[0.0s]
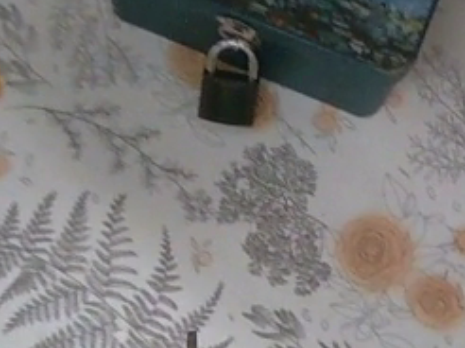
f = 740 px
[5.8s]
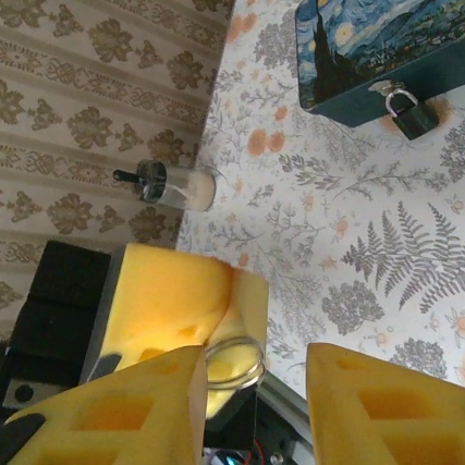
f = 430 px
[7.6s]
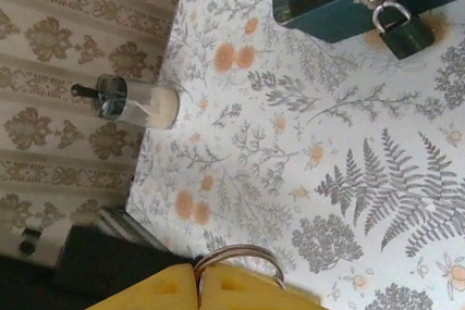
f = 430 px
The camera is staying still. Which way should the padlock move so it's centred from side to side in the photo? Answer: left
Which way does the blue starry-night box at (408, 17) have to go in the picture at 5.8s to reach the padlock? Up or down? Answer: down
